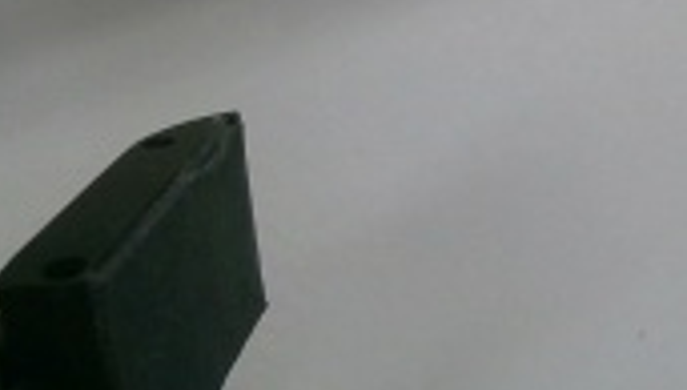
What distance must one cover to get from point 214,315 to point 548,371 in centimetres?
9.4

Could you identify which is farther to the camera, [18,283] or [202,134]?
[202,134]

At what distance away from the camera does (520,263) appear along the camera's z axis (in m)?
0.18

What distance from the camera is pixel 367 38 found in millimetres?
204

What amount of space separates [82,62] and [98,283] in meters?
0.13

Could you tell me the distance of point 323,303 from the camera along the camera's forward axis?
17.4 centimetres

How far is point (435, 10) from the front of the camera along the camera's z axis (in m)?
0.21

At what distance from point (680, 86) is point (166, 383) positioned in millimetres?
163

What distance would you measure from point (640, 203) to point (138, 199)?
13.4 centimetres

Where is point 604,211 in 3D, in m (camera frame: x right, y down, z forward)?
(0.059, 0.004, 0.189)

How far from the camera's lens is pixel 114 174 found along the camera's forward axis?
0.10 meters

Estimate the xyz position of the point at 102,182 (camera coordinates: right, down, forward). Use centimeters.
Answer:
(-2.4, -0.1, 9.4)

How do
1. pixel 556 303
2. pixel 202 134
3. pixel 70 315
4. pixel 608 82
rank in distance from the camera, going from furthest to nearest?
pixel 608 82, pixel 556 303, pixel 202 134, pixel 70 315

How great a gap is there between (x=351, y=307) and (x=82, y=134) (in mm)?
64

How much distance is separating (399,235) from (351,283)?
1.5cm

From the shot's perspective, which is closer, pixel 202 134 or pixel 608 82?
pixel 202 134

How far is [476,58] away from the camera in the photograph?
8.04 inches

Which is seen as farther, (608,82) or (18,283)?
(608,82)

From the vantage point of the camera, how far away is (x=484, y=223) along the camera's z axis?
0.18 m

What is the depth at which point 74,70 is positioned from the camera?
0.19 meters

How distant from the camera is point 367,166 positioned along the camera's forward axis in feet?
0.62

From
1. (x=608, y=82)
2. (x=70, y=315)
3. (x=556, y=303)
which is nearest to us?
(x=70, y=315)

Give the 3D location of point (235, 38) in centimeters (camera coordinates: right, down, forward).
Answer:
(-2.3, -3.5, 19.9)
